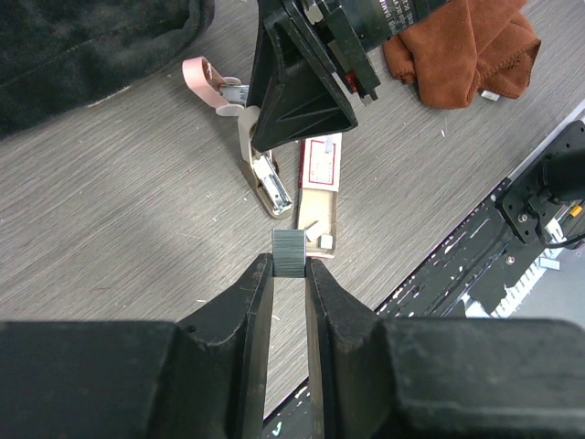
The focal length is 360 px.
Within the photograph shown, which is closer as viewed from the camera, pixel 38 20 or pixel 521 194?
pixel 38 20

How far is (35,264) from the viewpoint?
28.0cm

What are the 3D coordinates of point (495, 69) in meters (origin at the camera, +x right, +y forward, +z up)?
(0.232, 0.404, 0.172)

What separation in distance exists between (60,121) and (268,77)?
0.178 metres

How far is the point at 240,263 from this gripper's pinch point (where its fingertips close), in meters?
0.191

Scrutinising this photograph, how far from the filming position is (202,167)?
12.90 inches

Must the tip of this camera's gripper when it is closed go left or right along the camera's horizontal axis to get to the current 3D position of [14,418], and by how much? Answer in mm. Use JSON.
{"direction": "left", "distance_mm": 21}

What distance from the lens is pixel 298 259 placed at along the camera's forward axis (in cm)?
13.6

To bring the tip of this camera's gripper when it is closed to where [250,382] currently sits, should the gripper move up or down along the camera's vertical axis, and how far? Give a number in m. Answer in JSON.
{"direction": "down", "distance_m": 0.018}

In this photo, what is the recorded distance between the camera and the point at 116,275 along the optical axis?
0.298m

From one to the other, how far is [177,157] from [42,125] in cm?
10.7

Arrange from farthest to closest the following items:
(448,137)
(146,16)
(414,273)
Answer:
(448,137) > (414,273) > (146,16)

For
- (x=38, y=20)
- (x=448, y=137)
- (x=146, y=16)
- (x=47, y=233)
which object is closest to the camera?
(x=38, y=20)

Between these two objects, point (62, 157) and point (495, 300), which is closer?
point (62, 157)

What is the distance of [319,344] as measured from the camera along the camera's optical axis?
0.272 ft

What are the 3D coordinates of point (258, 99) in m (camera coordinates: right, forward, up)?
(-0.026, 0.275, 0.093)

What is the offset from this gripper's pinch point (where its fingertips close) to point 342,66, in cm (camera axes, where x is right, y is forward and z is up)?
(3.2, 6.6, 11.0)

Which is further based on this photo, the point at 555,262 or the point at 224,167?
the point at 555,262

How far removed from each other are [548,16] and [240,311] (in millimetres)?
639

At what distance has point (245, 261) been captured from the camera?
33.5cm

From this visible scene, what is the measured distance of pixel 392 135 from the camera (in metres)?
0.398

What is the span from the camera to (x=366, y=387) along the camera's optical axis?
50 millimetres

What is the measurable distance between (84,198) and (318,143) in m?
0.214

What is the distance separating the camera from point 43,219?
283 millimetres

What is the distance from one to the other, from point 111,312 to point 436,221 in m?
0.343

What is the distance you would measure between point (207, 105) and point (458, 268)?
32.7 cm

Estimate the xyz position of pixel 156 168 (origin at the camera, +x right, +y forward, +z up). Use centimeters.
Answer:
(-11.9, 31.4, 4.6)
